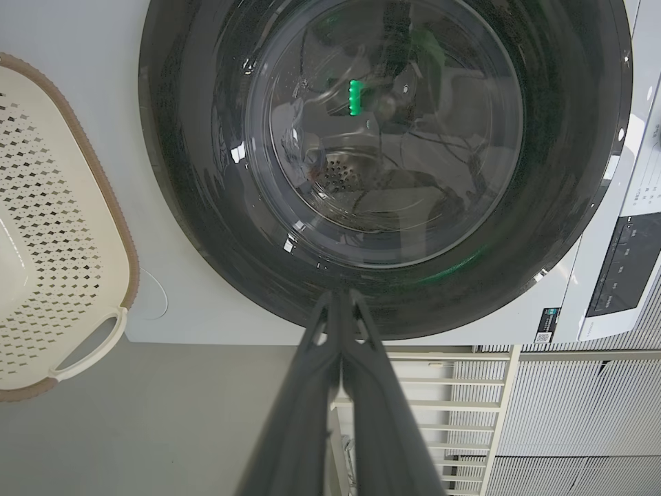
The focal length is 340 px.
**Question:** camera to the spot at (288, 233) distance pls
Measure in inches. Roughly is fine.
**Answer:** Approximately 16 inches

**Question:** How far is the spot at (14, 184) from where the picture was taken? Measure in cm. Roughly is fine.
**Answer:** Approximately 39 centimetres

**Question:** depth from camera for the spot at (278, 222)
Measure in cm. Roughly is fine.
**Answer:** Approximately 41 centimetres

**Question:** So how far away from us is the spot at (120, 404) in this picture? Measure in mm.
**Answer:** Approximately 580 millimetres

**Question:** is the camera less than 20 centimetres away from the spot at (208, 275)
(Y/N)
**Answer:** N

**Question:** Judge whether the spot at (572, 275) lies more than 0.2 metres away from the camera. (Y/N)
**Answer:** Y

